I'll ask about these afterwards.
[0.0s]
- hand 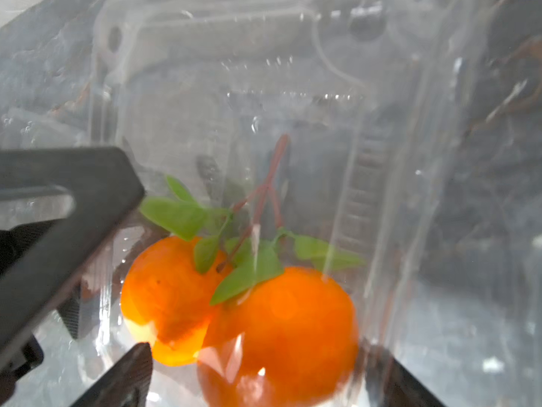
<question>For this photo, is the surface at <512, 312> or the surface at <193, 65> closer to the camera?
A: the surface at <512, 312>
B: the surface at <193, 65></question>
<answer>A: the surface at <512, 312></answer>
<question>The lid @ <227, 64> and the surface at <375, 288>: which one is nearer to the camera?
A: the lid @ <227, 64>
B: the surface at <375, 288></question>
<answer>B: the surface at <375, 288></answer>
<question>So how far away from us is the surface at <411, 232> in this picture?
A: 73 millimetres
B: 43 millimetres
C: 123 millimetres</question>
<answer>C: 123 millimetres</answer>
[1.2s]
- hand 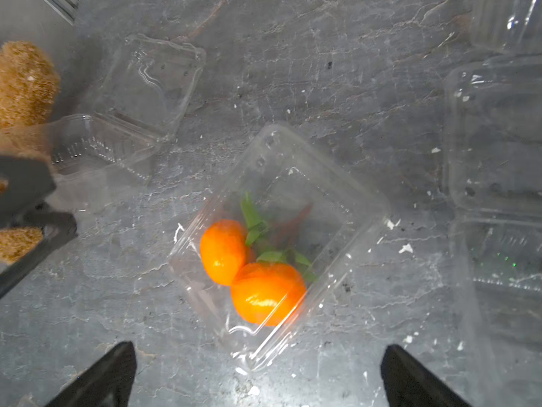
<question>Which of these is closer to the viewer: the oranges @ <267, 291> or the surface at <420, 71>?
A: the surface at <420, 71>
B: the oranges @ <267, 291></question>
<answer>B: the oranges @ <267, 291></answer>
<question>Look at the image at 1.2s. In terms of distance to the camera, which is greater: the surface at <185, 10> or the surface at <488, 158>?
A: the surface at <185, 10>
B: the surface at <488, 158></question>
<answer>A: the surface at <185, 10></answer>
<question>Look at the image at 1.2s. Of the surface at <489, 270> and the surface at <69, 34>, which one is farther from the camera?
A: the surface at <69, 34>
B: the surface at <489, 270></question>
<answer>A: the surface at <69, 34></answer>
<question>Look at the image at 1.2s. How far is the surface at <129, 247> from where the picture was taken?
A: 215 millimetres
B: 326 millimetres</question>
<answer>B: 326 millimetres</answer>
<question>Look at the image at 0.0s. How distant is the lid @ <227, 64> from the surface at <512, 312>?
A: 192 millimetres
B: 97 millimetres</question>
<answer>A: 192 millimetres</answer>
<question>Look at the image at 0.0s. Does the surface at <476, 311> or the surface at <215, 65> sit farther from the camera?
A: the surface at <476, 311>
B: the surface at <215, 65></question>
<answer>B: the surface at <215, 65></answer>
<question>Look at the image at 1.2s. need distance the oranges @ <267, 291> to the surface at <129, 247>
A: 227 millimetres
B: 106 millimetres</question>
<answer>A: 227 millimetres</answer>
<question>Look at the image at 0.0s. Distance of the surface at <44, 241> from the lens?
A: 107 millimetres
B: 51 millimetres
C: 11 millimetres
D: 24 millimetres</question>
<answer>B: 51 millimetres</answer>
